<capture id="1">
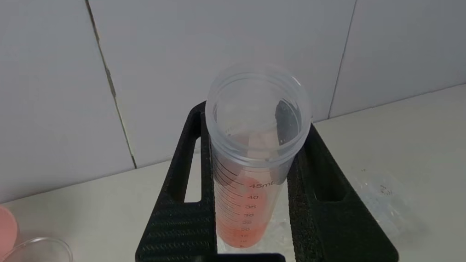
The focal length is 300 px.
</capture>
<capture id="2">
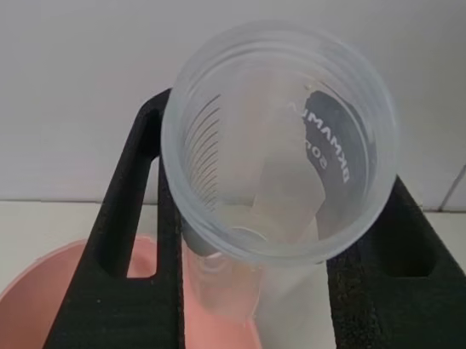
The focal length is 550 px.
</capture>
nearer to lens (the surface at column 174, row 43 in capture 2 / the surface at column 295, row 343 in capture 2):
the surface at column 174, row 43 in capture 2
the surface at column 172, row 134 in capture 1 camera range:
51 centimetres
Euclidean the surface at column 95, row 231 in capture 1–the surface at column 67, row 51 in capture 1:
26 centimetres
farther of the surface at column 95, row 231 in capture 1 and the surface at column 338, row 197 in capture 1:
the surface at column 95, row 231 in capture 1
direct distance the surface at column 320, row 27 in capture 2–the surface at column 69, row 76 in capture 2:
14 centimetres
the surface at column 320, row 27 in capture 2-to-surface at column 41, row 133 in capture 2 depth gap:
7 centimetres
